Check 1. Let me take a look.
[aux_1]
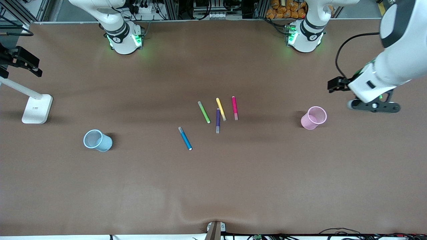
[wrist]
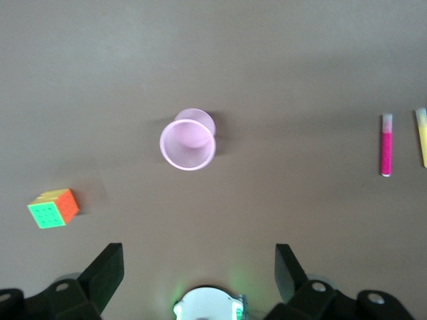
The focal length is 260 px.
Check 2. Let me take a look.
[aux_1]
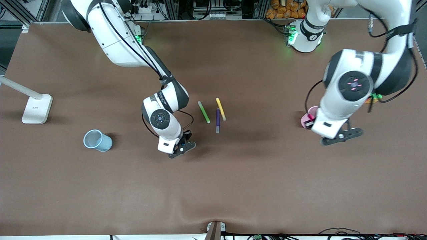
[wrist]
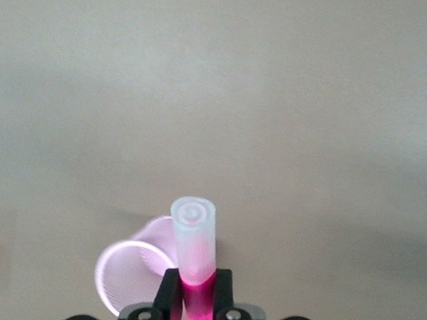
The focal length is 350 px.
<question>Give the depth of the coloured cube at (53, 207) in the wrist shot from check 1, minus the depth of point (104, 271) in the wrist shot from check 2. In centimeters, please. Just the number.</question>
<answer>18.5</answer>
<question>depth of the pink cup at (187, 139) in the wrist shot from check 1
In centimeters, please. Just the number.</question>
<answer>50.6</answer>
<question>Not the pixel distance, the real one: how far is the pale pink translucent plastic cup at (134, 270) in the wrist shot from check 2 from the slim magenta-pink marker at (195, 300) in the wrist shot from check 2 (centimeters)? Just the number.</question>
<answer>27.4</answer>
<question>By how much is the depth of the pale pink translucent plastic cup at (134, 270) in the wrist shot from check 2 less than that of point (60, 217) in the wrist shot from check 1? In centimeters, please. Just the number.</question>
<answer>15.0</answer>
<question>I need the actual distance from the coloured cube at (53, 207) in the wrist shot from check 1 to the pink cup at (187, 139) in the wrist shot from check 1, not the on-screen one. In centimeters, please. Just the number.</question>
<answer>32.0</answer>
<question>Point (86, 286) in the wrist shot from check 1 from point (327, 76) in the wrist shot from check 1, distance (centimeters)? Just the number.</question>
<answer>48.5</answer>
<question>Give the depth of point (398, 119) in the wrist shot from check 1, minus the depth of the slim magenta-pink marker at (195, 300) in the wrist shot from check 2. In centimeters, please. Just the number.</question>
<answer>34.2</answer>
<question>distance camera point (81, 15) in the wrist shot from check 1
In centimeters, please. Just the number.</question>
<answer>44.4</answer>
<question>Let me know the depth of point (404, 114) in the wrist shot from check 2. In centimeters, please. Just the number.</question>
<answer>35.1</answer>
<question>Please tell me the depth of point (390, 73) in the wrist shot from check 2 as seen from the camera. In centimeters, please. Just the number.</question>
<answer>35.0</answer>
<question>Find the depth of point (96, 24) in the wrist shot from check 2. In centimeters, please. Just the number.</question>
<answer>41.7</answer>
